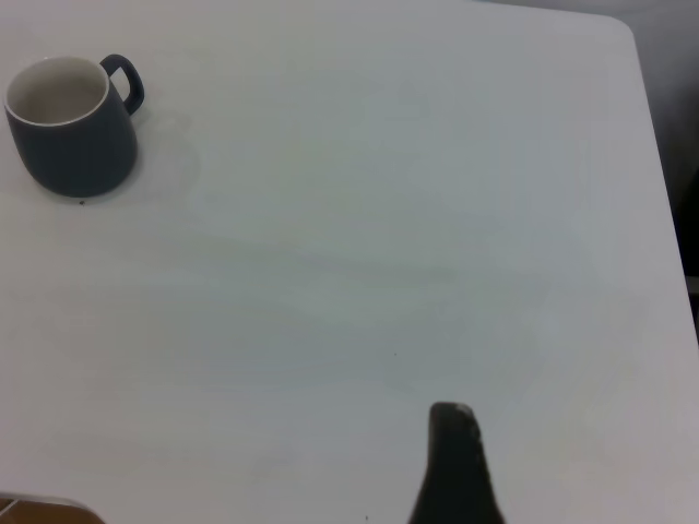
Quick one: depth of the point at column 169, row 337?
0.520 m
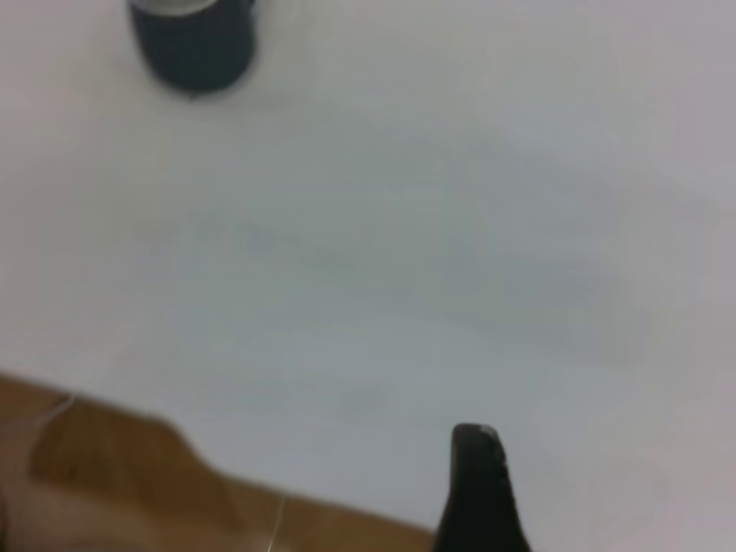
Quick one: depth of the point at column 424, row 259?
0.523 m
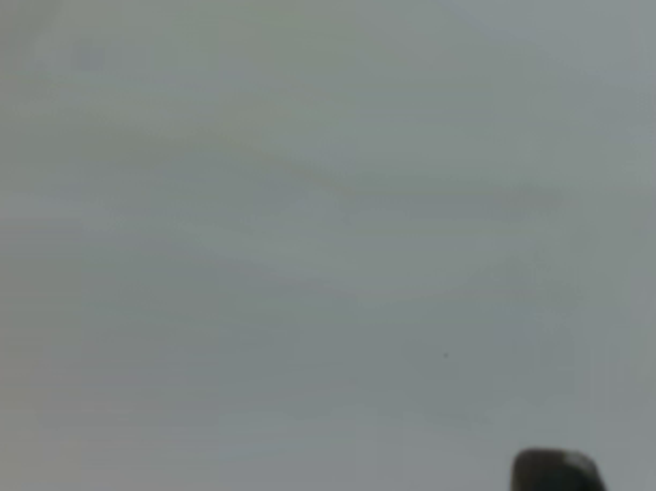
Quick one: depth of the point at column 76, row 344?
0.520 m
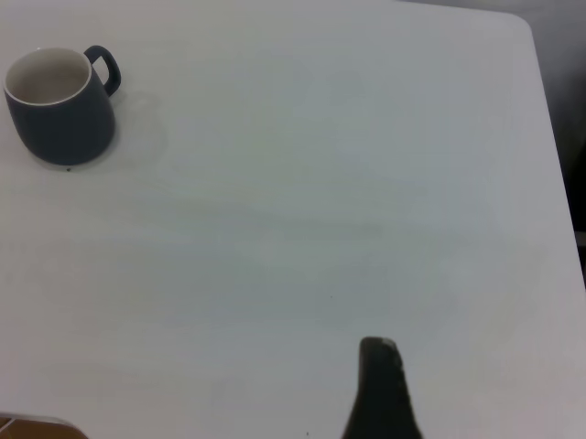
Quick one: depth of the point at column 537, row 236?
0.561 m
